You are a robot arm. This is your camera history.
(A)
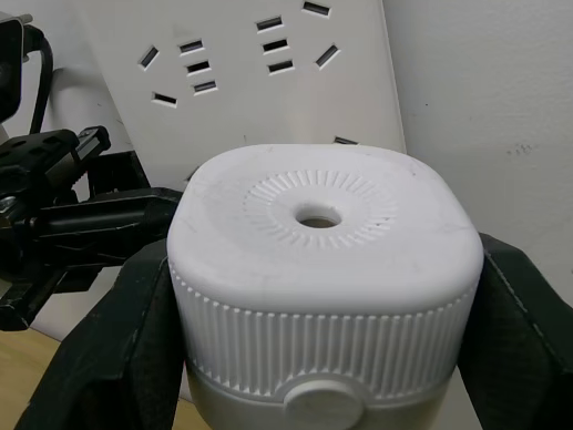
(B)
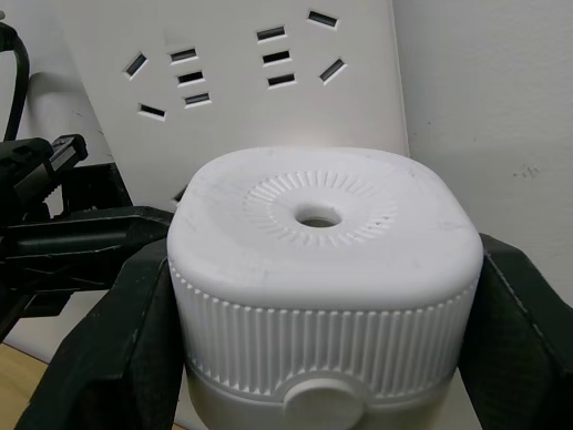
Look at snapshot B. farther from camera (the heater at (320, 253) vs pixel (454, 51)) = pixel (454, 51)
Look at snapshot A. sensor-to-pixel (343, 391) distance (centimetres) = 6.9
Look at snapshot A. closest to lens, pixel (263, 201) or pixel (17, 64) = pixel (263, 201)
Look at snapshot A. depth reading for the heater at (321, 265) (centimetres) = 6.9
